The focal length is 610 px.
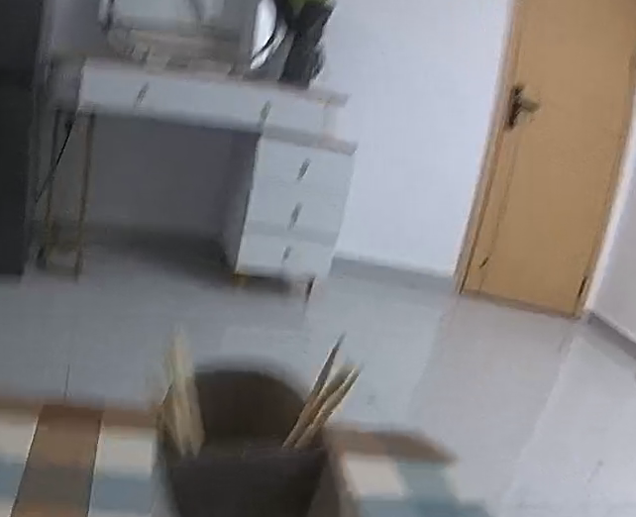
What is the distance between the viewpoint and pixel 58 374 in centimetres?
126.9

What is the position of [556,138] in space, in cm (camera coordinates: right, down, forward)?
(119.9, -63.4, 283.9)

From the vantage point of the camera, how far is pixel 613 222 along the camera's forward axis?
3099mm

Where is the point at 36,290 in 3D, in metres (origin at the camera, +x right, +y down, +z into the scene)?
(-0.841, 0.079, 1.702)

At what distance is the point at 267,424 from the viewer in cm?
35.4

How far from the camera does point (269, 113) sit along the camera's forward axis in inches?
74.41

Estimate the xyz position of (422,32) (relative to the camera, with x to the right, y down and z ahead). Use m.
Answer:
(0.489, -0.964, 2.463)

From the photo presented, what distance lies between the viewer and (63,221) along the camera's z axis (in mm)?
2156

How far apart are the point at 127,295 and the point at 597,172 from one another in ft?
8.10

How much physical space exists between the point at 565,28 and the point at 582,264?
1.22 metres

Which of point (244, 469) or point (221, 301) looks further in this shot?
point (221, 301)

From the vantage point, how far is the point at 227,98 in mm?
1827

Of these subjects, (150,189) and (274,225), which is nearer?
(274,225)

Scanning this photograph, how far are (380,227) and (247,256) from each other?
0.84 meters

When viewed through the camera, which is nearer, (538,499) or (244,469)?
(244,469)

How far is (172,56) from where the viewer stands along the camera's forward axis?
2.14m

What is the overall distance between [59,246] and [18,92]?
70.1 centimetres

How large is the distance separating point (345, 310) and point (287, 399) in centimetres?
184.9

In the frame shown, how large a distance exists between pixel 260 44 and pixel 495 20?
3.662 feet

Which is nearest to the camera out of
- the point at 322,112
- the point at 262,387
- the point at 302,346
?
the point at 262,387

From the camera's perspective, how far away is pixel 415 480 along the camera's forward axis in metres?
0.60

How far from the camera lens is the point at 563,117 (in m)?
2.81

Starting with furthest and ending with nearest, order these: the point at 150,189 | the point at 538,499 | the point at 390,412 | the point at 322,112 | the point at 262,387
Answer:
the point at 150,189 → the point at 322,112 → the point at 390,412 → the point at 538,499 → the point at 262,387
